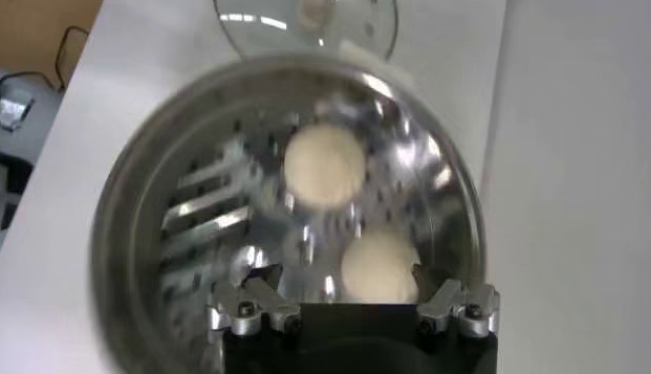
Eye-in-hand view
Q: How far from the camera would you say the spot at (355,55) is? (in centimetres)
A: 30.6cm
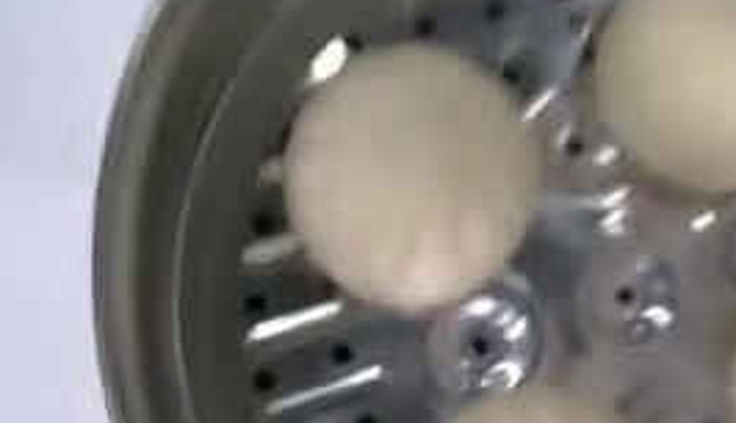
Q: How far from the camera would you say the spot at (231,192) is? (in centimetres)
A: 28.3cm
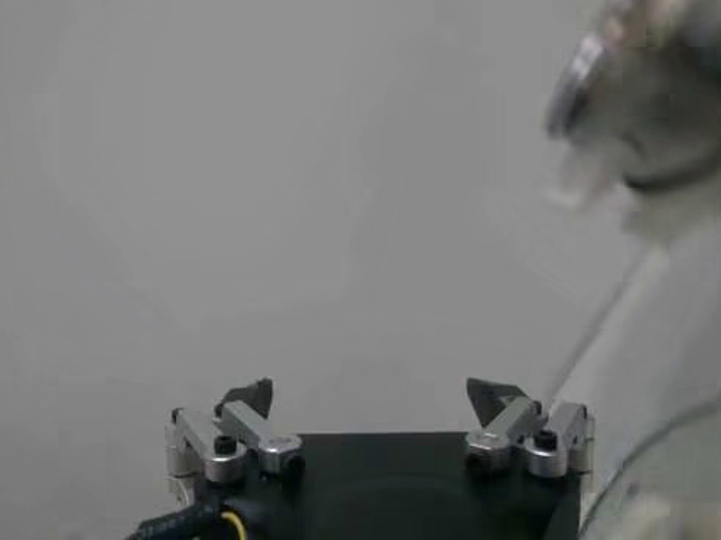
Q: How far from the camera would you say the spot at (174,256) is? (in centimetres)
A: 67.2cm
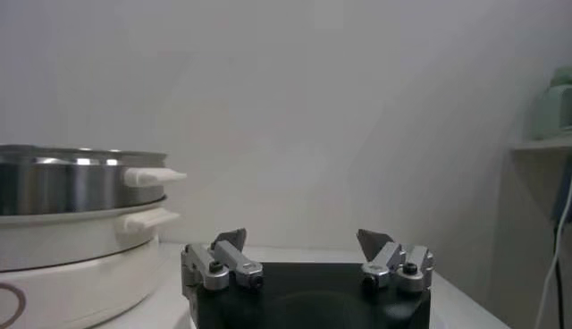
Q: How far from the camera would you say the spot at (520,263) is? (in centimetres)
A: 74.9cm
